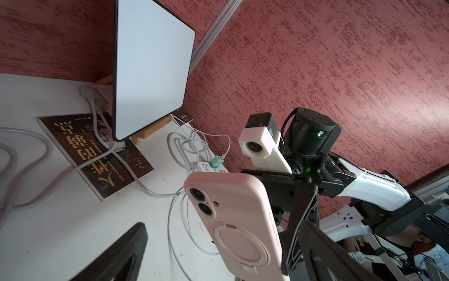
is it lined up with the pink phone within 27 millimetres or not
Answer yes or no.
Answer:
Yes
Estimate how far from the lens the pink phone is.
Answer:
131 millimetres
